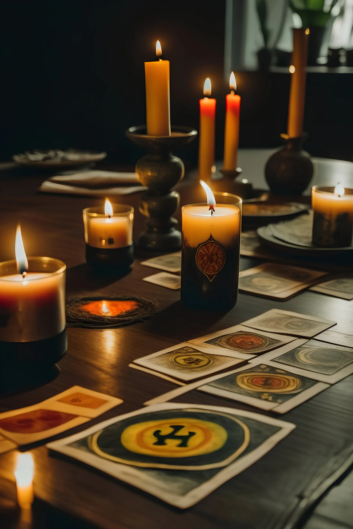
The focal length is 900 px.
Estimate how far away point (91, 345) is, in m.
0.734
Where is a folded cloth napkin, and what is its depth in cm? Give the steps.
Position in the image: (93, 183)
Endpoints: (41, 184), (146, 187)
Apparent size = √((146 − 41)² + (187 − 184)²) = 105 px
Physical size ≈ 15.3 cm
Distance from the camera = focal length × physical size / apparent size = 900 × 15.3 / 105 = 131.1 cm
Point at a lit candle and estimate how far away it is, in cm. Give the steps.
Position in the image: (210, 254)
Endpoints: (207, 185), (208, 309)
Apparent size = √((208 − 207)² + (309 − 185)²) = 124 px
Physical size ≈ 10.9 cm
Distance from the camera = focal length × physical size / apparent size = 900 × 10.9 / 124 = 79.1 cm
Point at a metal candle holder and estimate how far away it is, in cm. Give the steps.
Position in the image: (160, 185)
Endpoints: (160, 249), (161, 136)
Apparent size = √((161 − 160)² + (249 − 136)²) = 113 px
Physical size ≈ 12.2 cm
Distance from the camera = focal length × physical size / apparent size = 900 × 12.2 / 113 = 97.2 cm
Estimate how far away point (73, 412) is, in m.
0.644
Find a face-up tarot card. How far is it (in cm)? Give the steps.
Position in the image: (176, 448)
Endpoints: (49, 448), (294, 427)
Apparent size = √((294 − 49)² + (448 − 427)²) = 246 px
Physical size ≈ 16.8 cm
Distance from the camera = focal length × physical size / apparent size = 900 × 16.8 / 246 = 61.5 cm
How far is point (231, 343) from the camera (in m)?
0.732
